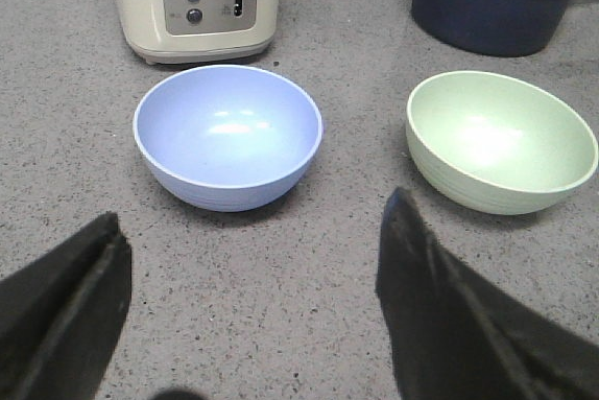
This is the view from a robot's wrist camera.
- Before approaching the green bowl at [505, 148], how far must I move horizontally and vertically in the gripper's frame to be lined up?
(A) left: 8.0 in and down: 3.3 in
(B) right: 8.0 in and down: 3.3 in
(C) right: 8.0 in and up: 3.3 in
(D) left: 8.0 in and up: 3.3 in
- (B) right: 8.0 in and down: 3.3 in
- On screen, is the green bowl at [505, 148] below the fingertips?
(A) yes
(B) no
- (B) no
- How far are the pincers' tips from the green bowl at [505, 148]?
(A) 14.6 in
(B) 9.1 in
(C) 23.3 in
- (A) 14.6 in
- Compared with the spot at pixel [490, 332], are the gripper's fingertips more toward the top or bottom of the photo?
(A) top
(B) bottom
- (A) top
